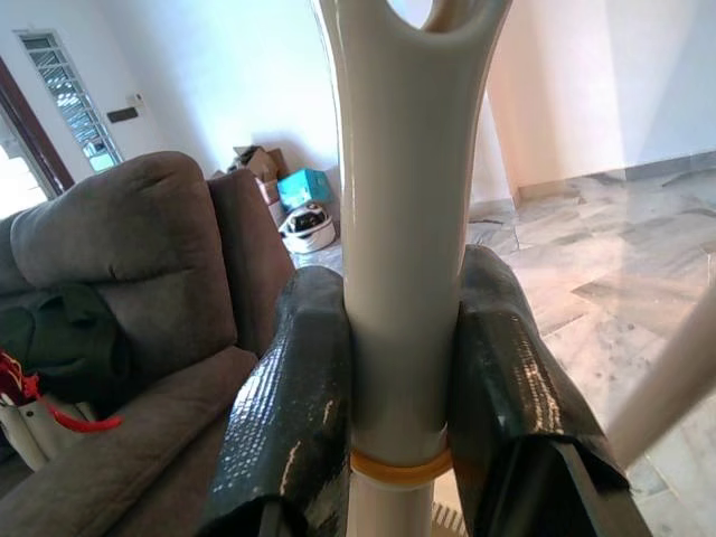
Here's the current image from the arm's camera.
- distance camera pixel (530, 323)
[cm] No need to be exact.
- 8 centimetres.
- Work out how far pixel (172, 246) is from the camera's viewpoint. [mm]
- It's 810 millimetres away.
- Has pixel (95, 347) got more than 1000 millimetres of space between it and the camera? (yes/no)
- no
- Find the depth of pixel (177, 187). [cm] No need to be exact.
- Somewhere near 81 centimetres.
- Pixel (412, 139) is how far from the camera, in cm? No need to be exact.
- 6 centimetres or so.
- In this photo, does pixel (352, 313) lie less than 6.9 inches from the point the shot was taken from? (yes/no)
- yes
